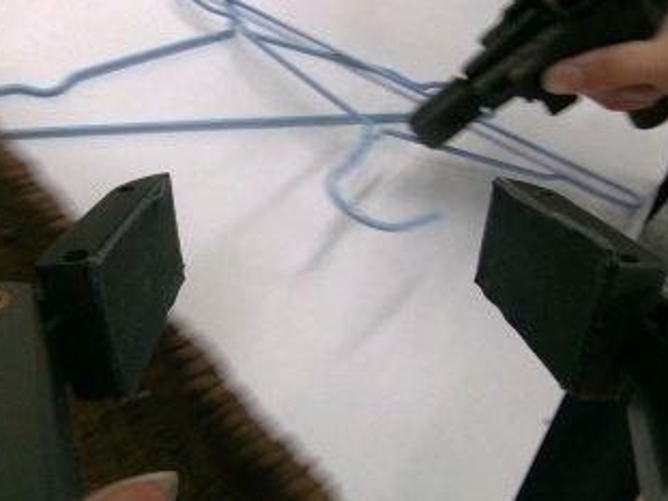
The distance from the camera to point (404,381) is 248 mm.
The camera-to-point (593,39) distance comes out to 234 mm.
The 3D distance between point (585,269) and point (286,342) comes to 177 mm.
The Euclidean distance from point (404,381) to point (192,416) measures 142 mm.
